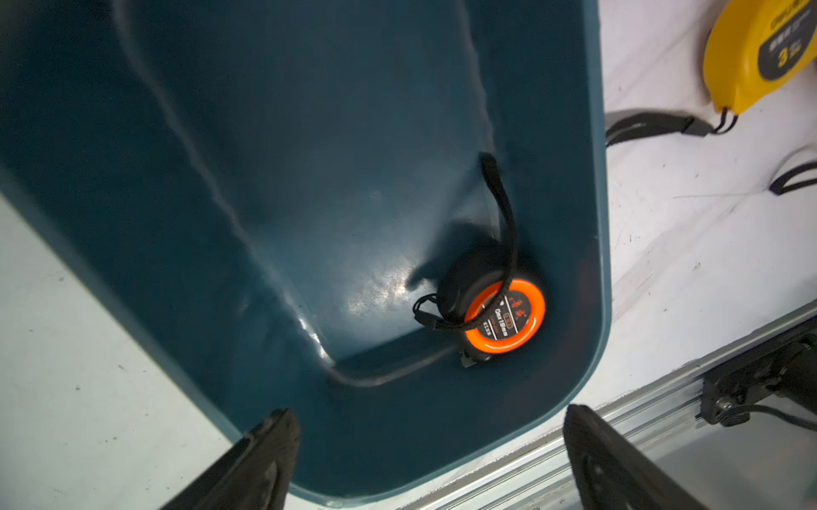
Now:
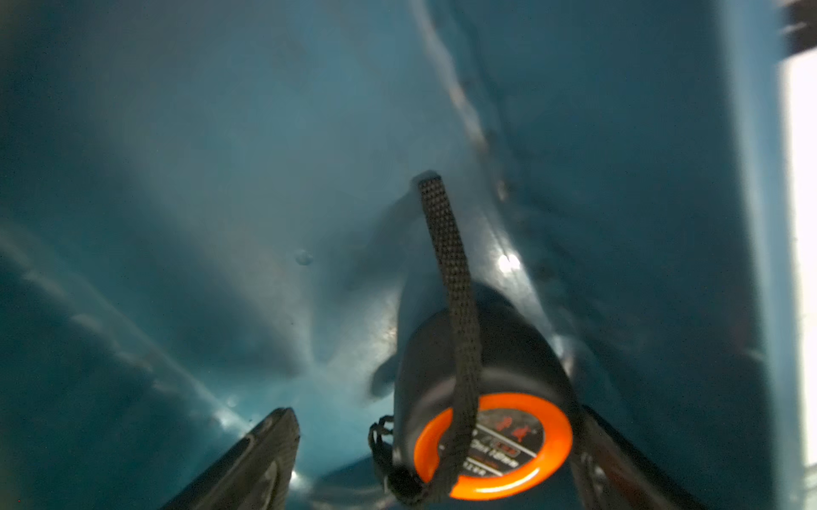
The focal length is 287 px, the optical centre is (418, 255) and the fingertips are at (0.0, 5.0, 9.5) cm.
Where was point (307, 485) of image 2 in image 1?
[331, 361]
